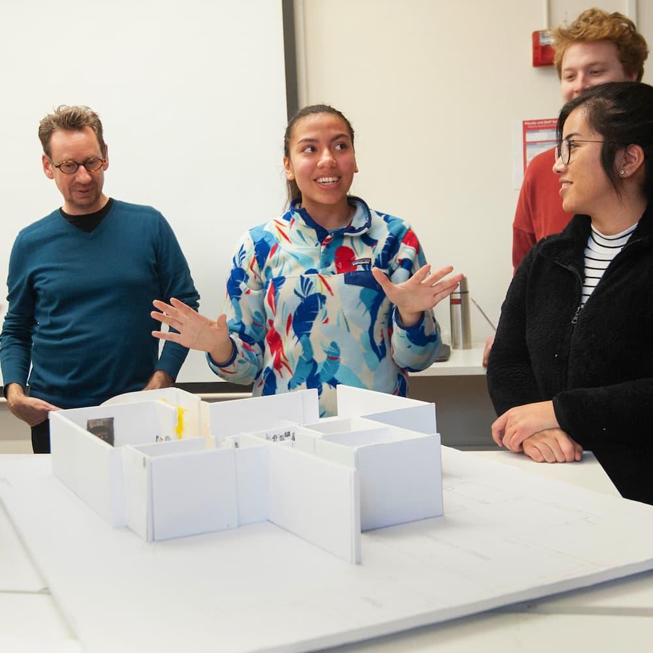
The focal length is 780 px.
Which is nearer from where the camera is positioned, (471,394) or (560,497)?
(560,497)

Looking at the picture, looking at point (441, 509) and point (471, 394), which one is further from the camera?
point (471, 394)

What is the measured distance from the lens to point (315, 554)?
1.01 meters

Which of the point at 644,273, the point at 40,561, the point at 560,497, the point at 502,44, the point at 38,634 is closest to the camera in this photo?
the point at 38,634

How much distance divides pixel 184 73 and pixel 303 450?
7.79 ft

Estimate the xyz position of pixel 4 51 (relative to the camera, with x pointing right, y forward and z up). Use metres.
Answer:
(-1.34, 3.26, 1.14)

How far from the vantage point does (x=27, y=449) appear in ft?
11.3

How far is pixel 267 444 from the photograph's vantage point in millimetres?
1145

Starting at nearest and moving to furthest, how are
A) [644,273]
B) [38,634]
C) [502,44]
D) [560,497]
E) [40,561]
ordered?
[38,634] < [40,561] < [560,497] < [644,273] < [502,44]

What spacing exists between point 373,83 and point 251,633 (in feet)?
8.88

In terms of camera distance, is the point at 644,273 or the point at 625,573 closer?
the point at 625,573

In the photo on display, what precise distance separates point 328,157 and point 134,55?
1.53 metres

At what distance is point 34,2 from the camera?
127 inches

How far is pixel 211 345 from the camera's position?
1.89 meters

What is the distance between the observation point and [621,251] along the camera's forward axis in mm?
1626

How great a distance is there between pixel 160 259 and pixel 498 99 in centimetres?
148

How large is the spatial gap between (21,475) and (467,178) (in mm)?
2191

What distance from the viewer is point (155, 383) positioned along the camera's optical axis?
2443 millimetres

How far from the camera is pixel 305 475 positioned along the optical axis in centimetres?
106

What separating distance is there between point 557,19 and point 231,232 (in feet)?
4.94

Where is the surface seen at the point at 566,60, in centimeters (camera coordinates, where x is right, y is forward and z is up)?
(69, 226, 77)

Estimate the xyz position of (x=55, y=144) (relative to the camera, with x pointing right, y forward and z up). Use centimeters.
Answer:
(-87, 250, 58)

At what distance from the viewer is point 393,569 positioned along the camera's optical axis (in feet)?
3.10
